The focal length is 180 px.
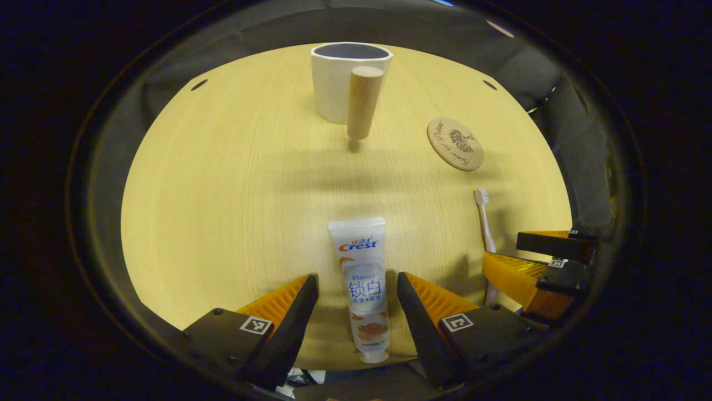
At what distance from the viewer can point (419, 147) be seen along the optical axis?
0.196 m

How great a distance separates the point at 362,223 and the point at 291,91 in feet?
0.799

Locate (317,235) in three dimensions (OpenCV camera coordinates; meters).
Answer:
(-0.035, 0.030, 0.157)

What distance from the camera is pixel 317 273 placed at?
149mm

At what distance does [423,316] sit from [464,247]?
12.3 cm

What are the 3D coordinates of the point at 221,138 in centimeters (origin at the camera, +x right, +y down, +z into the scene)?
(-18.1, -10.3, 17.4)

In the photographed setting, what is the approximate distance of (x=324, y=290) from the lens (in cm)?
14.6

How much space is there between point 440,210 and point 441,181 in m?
0.040

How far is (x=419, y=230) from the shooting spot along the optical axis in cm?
16.8

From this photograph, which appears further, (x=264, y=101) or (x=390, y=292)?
(x=264, y=101)

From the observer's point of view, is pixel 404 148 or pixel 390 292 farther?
pixel 404 148

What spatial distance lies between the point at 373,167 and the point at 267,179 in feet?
0.365

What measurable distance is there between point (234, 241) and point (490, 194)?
1.027 ft

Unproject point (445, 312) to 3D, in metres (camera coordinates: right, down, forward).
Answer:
(0.054, 0.072, 0.078)

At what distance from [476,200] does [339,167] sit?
0.168 meters

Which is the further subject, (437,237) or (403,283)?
(437,237)

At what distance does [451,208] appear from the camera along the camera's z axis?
0.179 m

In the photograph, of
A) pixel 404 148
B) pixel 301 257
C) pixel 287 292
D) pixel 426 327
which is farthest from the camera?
pixel 404 148

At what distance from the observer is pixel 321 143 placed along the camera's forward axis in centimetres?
18.4

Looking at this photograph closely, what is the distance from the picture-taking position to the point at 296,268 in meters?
0.147

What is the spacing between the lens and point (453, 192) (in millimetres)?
184

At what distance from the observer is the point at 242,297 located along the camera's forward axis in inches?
5.19

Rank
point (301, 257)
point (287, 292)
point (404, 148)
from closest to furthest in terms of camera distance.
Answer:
1. point (287, 292)
2. point (301, 257)
3. point (404, 148)
